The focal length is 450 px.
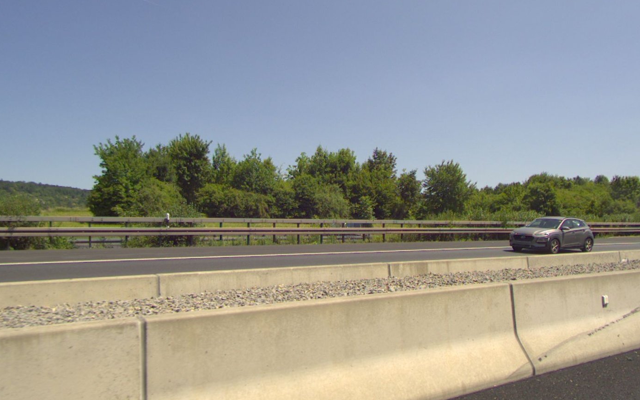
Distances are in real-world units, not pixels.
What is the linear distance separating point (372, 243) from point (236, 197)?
81.5 feet

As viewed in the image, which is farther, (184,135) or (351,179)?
(184,135)

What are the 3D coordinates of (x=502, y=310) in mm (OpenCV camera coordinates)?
(1749, 1031, 4514)

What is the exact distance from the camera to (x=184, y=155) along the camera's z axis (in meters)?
51.3

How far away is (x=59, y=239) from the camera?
54.7 ft

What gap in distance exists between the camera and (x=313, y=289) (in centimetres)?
516

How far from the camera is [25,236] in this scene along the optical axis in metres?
16.2

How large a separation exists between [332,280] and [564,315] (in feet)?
8.63

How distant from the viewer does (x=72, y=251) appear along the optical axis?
538 inches

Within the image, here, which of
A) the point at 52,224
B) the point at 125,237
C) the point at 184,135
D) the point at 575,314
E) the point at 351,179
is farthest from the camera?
the point at 184,135

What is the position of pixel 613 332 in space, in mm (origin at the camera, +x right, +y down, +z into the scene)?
(3317, 1445, 5385)

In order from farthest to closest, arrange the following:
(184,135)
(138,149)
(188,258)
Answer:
(184,135)
(138,149)
(188,258)

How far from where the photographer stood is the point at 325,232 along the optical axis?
2554 centimetres

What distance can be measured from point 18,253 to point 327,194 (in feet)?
119

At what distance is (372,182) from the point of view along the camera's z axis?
5267 cm

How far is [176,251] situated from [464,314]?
40.3 ft

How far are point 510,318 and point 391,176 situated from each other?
52.9 metres

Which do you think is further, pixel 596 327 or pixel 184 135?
pixel 184 135

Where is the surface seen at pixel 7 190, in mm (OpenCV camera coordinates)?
(-11481, -348, 15957)

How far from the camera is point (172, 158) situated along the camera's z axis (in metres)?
51.2

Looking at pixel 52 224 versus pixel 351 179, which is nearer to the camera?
pixel 52 224

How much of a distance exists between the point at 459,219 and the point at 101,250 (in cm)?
2075

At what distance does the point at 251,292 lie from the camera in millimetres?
5046
